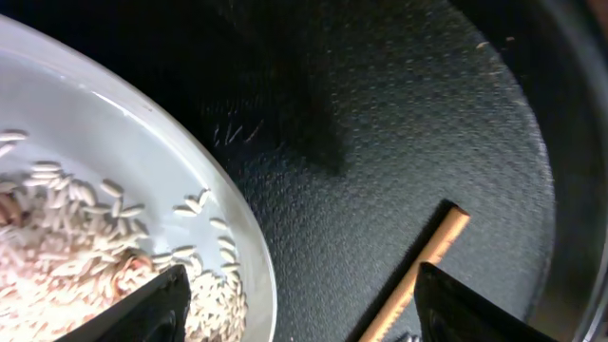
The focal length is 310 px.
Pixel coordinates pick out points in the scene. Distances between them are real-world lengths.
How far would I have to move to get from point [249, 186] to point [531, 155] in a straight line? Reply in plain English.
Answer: Best guess: 4.5 in.
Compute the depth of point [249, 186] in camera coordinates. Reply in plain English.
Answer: Around 4.3 in.
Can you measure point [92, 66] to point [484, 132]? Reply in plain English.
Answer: 5.0 in or so.
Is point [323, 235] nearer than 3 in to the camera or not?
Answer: no
